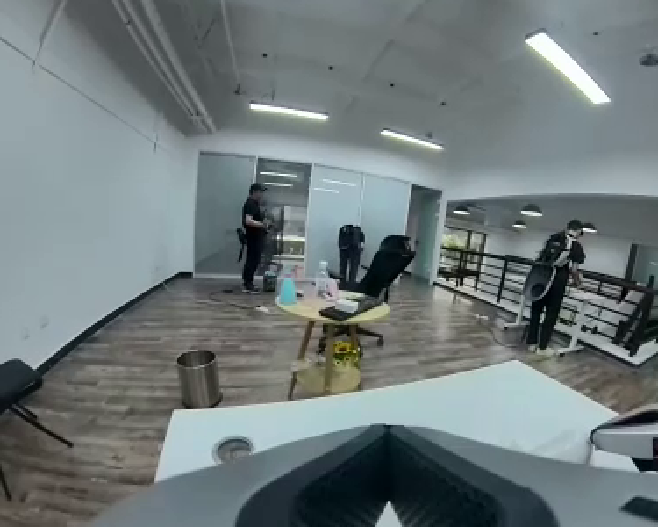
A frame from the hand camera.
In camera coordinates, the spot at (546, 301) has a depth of 2.40 meters.
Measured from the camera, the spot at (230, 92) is 4.56 meters away.
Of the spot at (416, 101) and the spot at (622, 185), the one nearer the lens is the spot at (622, 185).
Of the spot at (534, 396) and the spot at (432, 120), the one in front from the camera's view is the spot at (534, 396).
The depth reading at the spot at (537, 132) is 3.26 meters.
